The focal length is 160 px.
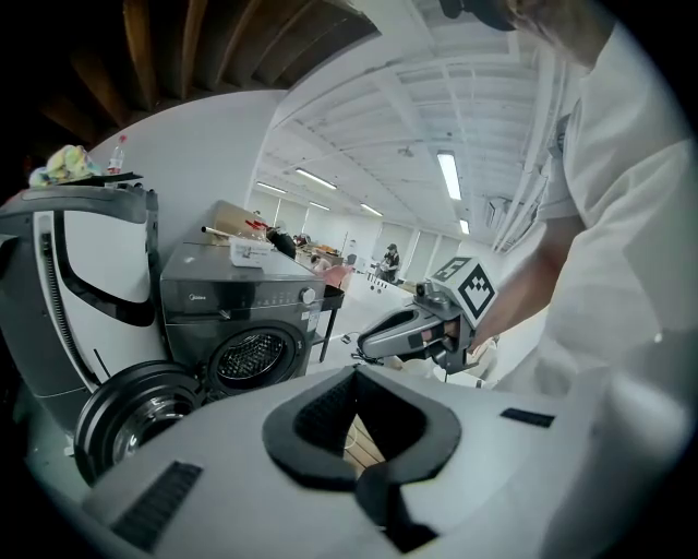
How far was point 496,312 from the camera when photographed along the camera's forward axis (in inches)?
7.74

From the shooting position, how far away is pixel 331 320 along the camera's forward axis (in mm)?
1562

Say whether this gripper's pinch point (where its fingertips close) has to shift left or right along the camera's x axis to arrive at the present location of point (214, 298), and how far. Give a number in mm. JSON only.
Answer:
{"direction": "left", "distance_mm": 403}

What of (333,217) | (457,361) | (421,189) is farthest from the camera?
(333,217)

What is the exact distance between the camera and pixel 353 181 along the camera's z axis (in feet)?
12.215

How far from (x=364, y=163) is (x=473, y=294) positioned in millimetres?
3482

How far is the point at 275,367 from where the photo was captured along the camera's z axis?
2.446ft

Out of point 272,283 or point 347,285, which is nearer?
point 272,283

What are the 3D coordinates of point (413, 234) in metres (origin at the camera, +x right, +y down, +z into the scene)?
(2.136, -1.720, 5.285)

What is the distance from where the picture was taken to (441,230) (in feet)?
16.201

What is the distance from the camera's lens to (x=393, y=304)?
334.3 centimetres

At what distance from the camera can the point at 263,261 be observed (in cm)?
60.6

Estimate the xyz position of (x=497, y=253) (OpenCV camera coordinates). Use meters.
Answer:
(4.124, -0.869, 3.700)

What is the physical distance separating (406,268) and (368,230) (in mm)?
1829

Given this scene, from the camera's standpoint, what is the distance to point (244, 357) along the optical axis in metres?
0.855

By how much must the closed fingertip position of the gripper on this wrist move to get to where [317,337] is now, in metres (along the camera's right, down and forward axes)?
(-0.339, 0.478, 1.474)

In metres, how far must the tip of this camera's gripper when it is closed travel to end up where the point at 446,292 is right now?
0.145

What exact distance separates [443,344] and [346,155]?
11.357 ft

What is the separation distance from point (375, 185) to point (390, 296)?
2649mm

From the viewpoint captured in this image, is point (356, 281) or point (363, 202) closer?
point (356, 281)

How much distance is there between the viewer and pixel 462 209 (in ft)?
10.271

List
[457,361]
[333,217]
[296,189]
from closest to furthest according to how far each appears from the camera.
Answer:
[457,361] < [296,189] < [333,217]

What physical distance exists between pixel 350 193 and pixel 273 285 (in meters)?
5.004

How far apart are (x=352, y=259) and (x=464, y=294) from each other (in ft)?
18.341

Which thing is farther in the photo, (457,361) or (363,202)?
(363,202)

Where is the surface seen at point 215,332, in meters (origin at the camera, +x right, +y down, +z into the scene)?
(-0.428, 0.151, 0.424)

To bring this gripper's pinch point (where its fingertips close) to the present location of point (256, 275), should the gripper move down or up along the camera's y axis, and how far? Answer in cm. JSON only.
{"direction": "up", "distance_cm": 8.4}
